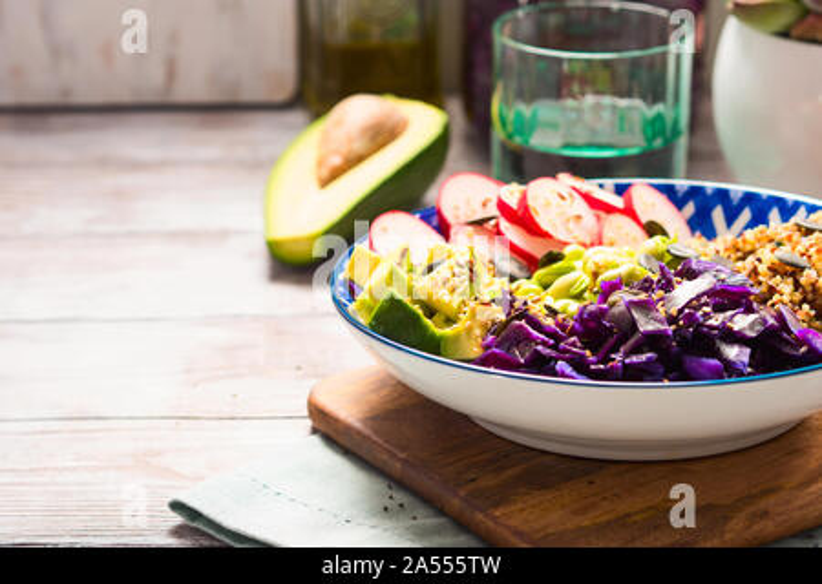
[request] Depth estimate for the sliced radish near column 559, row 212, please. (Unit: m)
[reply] About 0.71 m.
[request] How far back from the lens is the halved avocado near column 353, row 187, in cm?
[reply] The camera is 85 cm from the halved avocado near column 353, row 187.
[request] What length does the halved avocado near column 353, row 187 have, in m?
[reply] I'd put the halved avocado near column 353, row 187 at 0.10 m.
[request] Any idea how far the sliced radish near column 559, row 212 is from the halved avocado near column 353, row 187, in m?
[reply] Roughly 0.16 m in a straight line.
